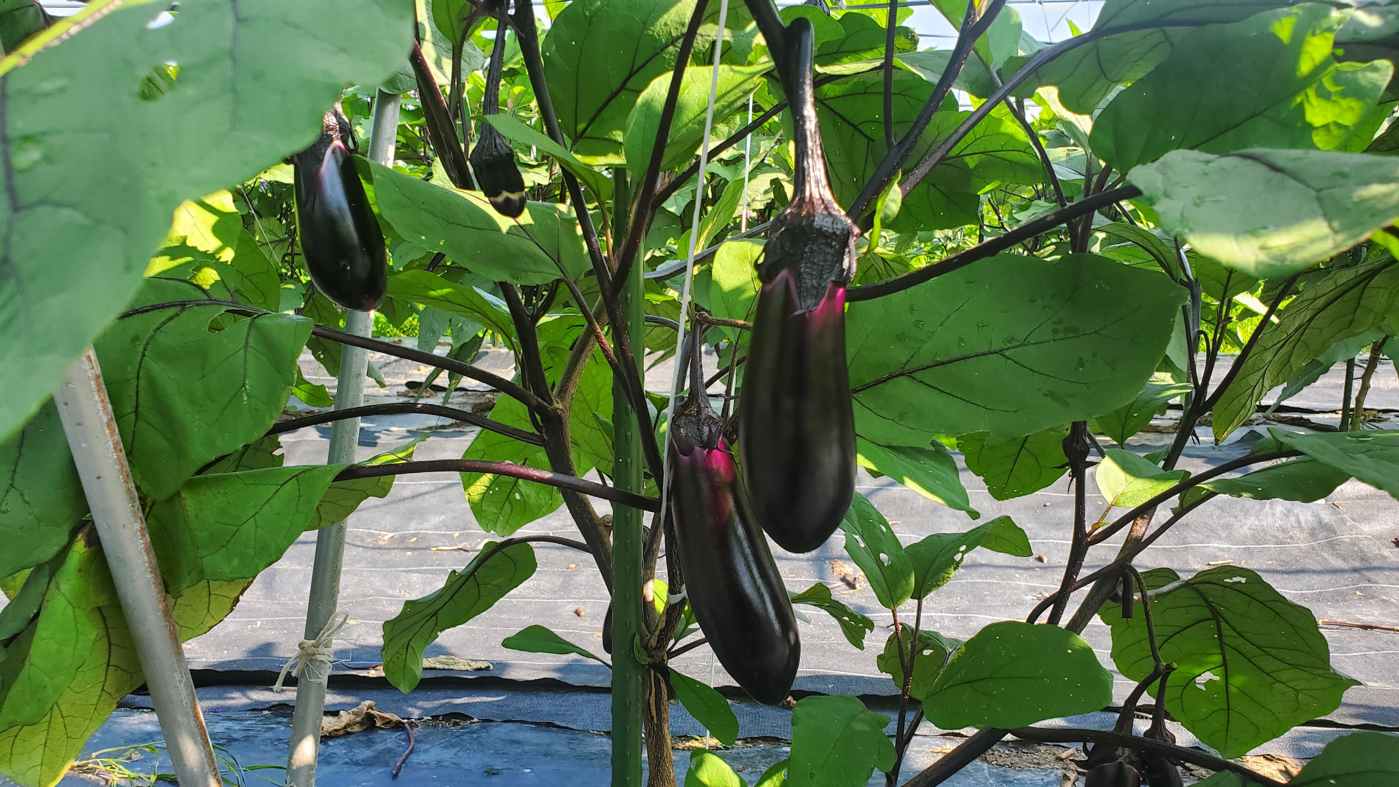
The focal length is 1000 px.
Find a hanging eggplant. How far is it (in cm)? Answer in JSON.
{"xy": [802, 345], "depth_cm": 40.6}
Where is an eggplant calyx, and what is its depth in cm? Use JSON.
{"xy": [812, 199], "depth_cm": 40.9}
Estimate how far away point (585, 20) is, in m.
0.59
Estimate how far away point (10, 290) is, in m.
0.31
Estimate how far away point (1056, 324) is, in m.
0.57
